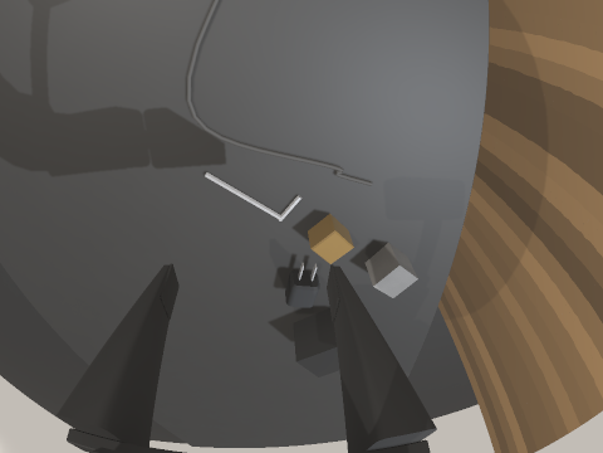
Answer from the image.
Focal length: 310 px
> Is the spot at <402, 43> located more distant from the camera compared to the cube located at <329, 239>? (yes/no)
No.
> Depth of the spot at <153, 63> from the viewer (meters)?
Looks like 0.183 metres.
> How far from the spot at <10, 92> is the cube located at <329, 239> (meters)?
About 0.319 metres apart.
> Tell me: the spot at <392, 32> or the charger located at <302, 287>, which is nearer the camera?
The spot at <392, 32> is nearer the lens.
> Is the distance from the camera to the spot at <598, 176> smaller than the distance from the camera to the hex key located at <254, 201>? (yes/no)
No.
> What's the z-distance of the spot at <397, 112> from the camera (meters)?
Somewhere near 0.225 metres.
